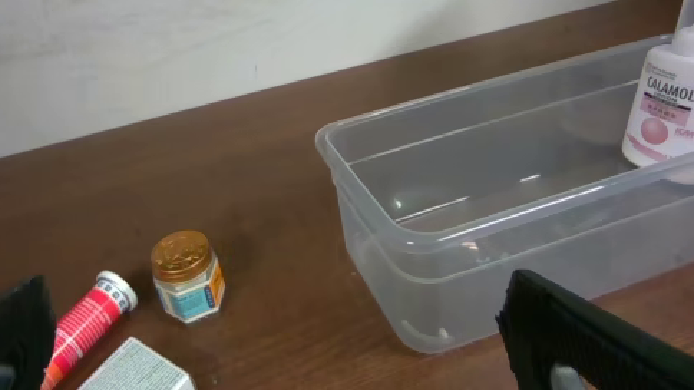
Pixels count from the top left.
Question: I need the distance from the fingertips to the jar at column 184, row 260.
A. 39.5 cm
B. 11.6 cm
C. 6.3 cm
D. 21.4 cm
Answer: D

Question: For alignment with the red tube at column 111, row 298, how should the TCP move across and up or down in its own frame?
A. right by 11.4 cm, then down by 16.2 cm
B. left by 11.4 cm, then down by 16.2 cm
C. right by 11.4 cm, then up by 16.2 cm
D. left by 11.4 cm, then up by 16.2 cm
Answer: B

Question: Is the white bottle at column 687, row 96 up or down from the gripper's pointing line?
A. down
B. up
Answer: A

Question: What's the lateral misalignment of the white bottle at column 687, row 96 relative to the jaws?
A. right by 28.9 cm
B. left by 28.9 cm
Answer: A

